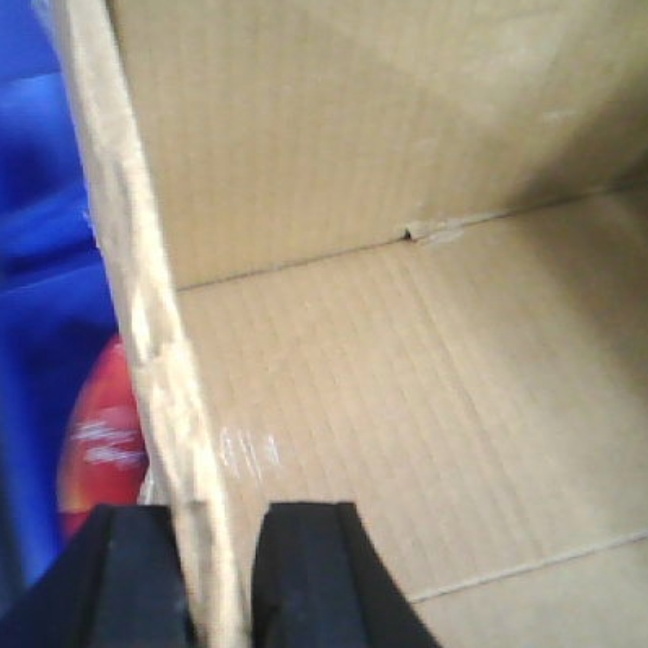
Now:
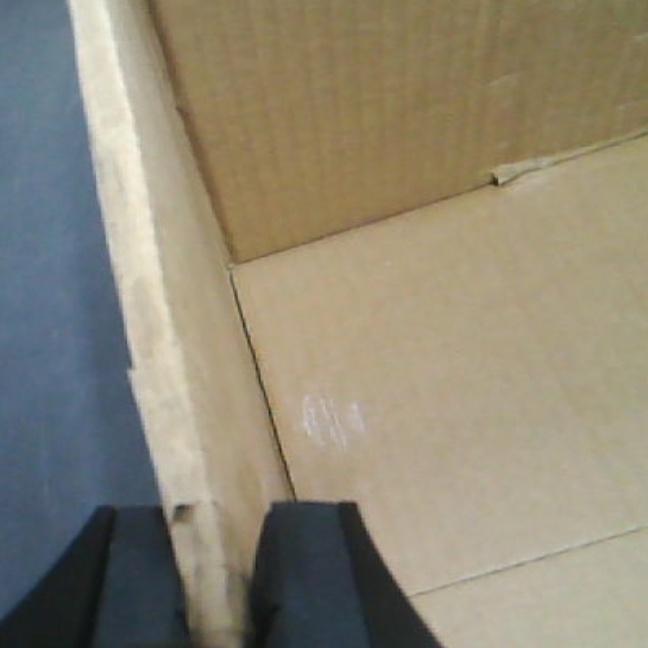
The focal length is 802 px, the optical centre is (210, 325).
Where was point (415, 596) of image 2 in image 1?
hidden
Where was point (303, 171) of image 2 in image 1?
[228, 210]
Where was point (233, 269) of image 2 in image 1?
hidden
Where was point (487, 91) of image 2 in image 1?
[405, 146]
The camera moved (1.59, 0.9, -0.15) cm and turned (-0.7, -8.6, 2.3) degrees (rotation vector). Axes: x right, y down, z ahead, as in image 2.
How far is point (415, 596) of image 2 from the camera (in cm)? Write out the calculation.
Same point in image 1: hidden, so can't triangulate
Depth ≈ 26.6 cm
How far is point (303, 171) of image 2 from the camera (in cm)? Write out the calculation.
Same point in image 1: (228, 210)
Lens distortion: small
Without the rotation = (228, 210) rotated by (0.7, 8.6, -2.3) degrees = (345, 195)
Parallax in x = 345 - 303 = 42 px
Pixels from centre = 345 - 210 = 135 px
Depth = (focal length × move right - pixels from centre × move ahead) / parallax = (802 × 1.59 - 135 × (-0.15)) / 42 = (1275.18 - (-20.25)) / 42 = 1295.43 / 42 = 30.8 cm
